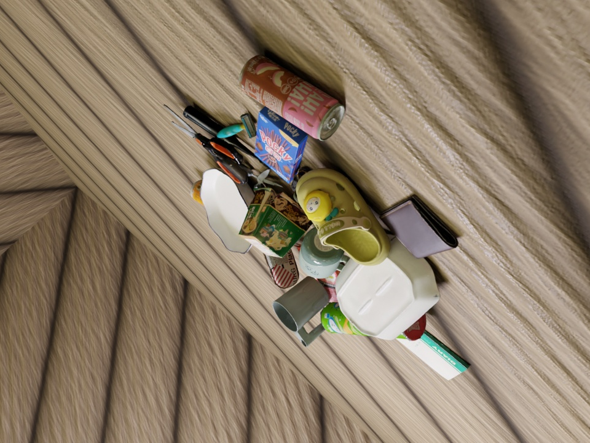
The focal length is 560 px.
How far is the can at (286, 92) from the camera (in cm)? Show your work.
Opposite edges: (242, 68), (338, 127)
Actual size across the line of sight ≈ 15.3 cm
Size in the image = sqrt((338 - 242)^2 + (127 - 68)^2) = 113 px
Distance from the camera = focal length * actual size / size in the image = 560 * 15.3 / 113 = 75.8 cm
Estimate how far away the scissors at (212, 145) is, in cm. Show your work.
Opposite edges: (164, 104), (248, 183)
Actual size across the line of sight ≈ 22.9 cm
Size in the image = sqrt((248 - 164)^2 + (183 - 104)^2) = 115 px
Distance from the camera = focal length * actual size / size in the image = 560 * 22.9 / 115 = 111.5 cm
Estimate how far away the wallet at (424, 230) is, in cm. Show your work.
Opposite edges: (397, 204), (441, 252)
Actual size across the line of sight ≈ 9.7 cm
Size in the image = sqrt((441 - 397)^2 + (252 - 204)^2) = 65 px
Distance from the camera = focal length * actual size / size in the image = 560 * 9.7 / 65 = 83.6 cm
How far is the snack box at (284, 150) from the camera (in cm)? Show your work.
Opposite edges: (263, 107), (290, 183)
Actual size across the line of sight ≈ 13.6 cm
Size in the image = sqrt((290 - 263)^2 + (183 - 107)^2) = 81 px
Distance from the camera = focal length * actual size / size in the image = 560 * 13.6 / 81 = 94.0 cm
